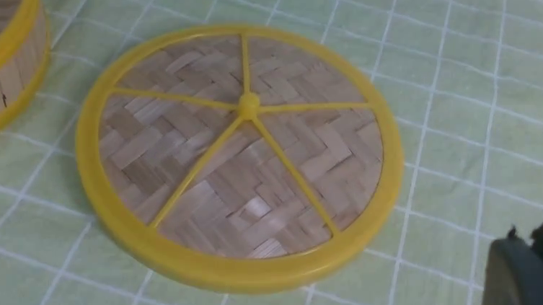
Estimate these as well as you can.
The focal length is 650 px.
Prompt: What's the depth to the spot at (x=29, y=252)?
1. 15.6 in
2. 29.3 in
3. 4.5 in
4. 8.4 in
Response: 1.

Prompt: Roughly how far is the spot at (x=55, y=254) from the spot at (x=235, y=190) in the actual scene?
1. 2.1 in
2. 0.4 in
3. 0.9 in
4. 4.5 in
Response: 4.

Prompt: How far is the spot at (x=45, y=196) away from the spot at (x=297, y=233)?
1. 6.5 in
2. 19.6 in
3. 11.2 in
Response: 1.

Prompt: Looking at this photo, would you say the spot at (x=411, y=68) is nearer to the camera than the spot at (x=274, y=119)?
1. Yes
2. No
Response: 2.

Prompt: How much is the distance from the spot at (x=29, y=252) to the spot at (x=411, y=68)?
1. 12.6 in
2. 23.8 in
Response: 1.

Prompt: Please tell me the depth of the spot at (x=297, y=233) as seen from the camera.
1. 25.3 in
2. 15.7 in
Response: 2.

